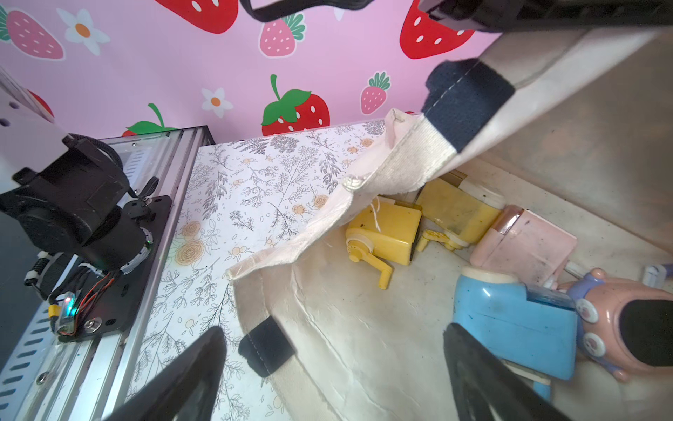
Camera distance of the yellow sharpener at pixel (x=386, y=233)? Use a full sentence. Answer: From the look of it, the yellow sharpener at pixel (x=386, y=233) is 11 inches from the camera.
Camera distance of the surface at (x=463, y=348)? Use a full sentence. Answer: From the look of it, the surface at (x=463, y=348) is 3 inches from the camera.
Camera distance of the surface at (x=366, y=329)? Use a full sentence. Answer: From the look of it, the surface at (x=366, y=329) is 10 inches from the camera.
Camera distance of the surface at (x=309, y=299)? Use a full sentence. Answer: From the look of it, the surface at (x=309, y=299) is 10 inches from the camera.
Camera distance of the surface at (x=438, y=403)? Use a full sentence. Answer: From the look of it, the surface at (x=438, y=403) is 8 inches from the camera.
Camera distance of the surface at (x=539, y=318)? Use a full sentence. Answer: From the look of it, the surface at (x=539, y=318) is 8 inches from the camera.
distance camera the surface at (x=541, y=255)
Use a full sentence. Answer: The surface at (x=541, y=255) has a depth from the camera of 9 inches.
